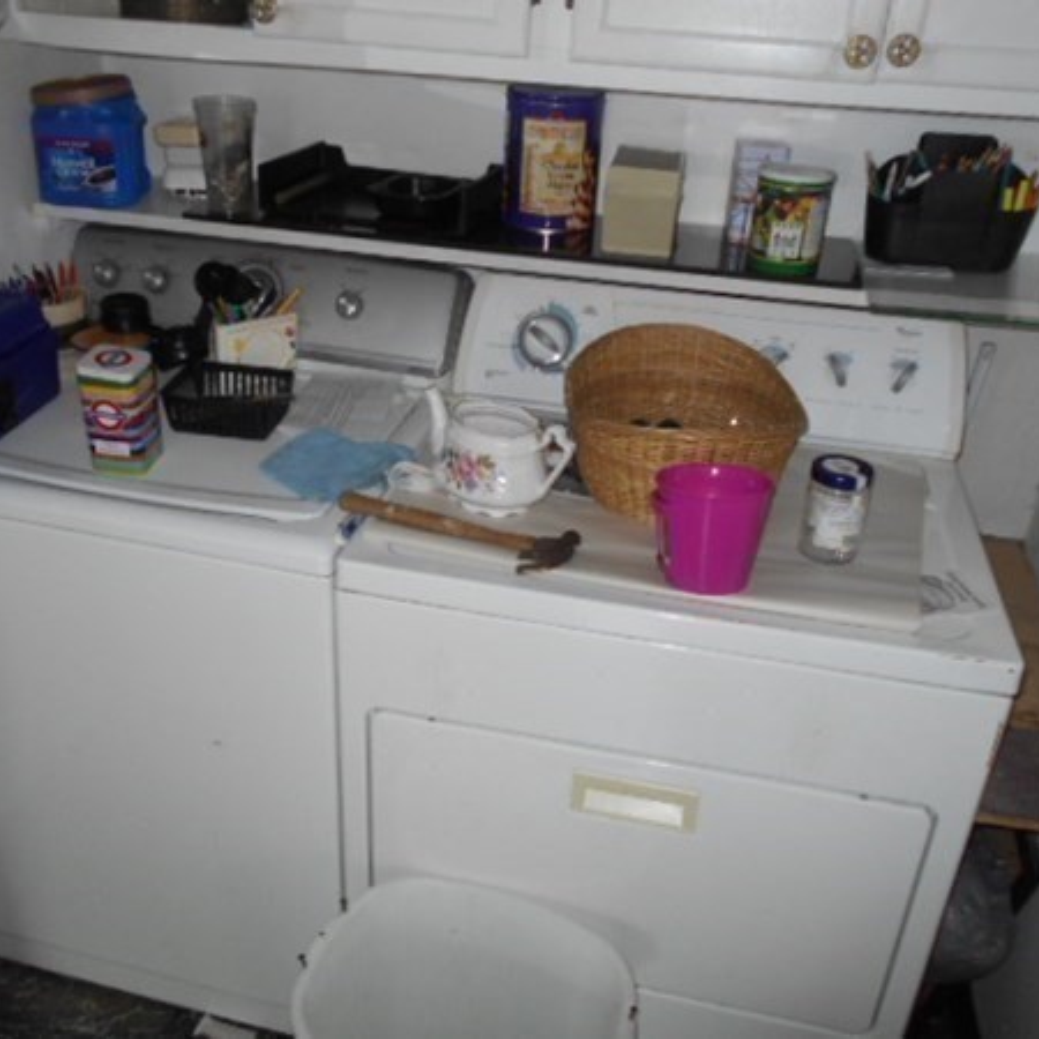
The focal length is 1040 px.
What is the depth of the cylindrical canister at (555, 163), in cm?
153.3
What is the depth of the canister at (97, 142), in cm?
160.3
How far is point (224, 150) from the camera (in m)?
1.490
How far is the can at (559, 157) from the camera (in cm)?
153.3
